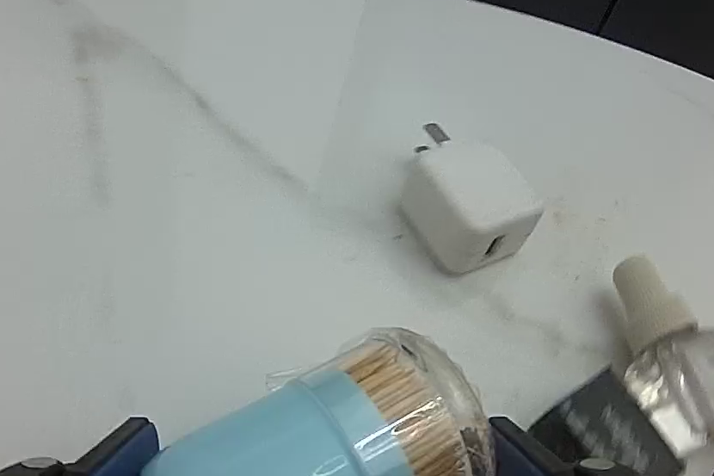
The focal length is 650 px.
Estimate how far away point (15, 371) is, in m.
0.203
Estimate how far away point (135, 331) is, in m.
0.219
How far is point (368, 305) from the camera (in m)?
0.241
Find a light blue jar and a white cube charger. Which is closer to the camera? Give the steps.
Light blue jar: at (372, 448), depth ≈ 12.0 cm
White cube charger: at (468, 199), depth ≈ 24.3 cm
Comparison: 12.0 < 24.3
Closer to the camera: light blue jar
